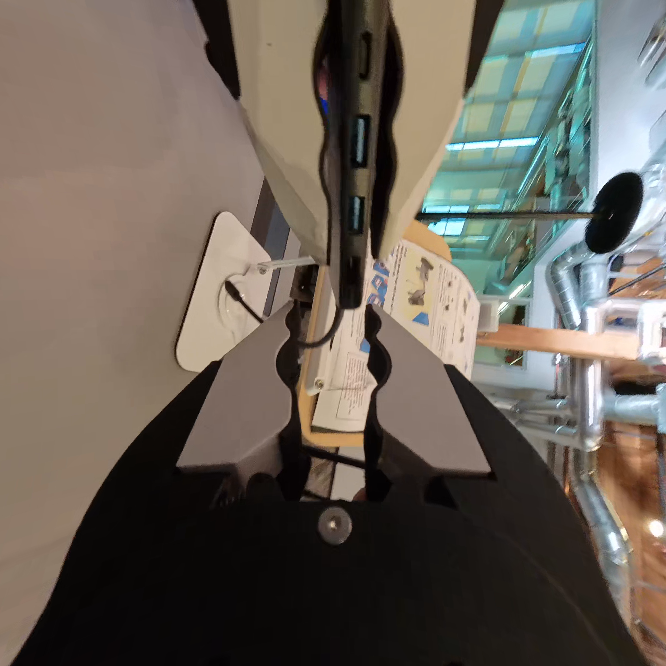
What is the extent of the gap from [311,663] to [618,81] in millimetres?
4644

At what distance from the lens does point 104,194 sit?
9.79 inches

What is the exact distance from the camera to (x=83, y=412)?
253mm

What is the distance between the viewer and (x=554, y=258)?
3550 mm

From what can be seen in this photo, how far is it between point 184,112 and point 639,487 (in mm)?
4724

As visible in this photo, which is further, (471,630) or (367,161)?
(367,161)

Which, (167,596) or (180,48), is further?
(180,48)

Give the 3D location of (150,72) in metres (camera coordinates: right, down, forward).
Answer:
(-0.179, -0.256, 0.275)

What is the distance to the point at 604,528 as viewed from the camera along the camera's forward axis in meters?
2.36

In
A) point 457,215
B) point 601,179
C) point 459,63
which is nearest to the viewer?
point 459,63

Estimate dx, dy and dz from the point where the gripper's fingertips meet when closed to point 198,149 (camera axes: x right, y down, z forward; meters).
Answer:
(-0.164, -0.208, 0.187)

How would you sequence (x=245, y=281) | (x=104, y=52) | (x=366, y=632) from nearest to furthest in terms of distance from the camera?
(x=366, y=632), (x=104, y=52), (x=245, y=281)

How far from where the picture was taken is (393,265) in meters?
0.41

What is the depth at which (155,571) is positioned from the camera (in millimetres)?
44

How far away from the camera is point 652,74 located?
257.6 centimetres

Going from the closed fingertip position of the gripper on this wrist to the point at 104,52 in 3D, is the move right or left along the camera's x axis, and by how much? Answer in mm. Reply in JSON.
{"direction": "left", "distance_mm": 193}

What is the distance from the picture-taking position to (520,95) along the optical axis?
4704mm

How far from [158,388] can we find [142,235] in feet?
0.56

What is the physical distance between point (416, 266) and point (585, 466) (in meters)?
3.58

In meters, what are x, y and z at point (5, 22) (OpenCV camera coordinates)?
(-0.214, -0.202, 0.182)

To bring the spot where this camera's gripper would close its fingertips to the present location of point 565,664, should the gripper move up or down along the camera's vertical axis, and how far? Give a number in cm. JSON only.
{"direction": "down", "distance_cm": 5.8}

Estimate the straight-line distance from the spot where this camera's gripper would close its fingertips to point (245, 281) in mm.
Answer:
336

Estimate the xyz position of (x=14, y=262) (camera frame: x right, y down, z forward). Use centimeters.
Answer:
(-22.7, -5.0, 19.9)

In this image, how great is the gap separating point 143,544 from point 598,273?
401.8 cm

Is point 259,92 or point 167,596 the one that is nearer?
point 167,596

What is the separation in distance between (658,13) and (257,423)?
5295 mm

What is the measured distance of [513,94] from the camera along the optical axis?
15.458ft
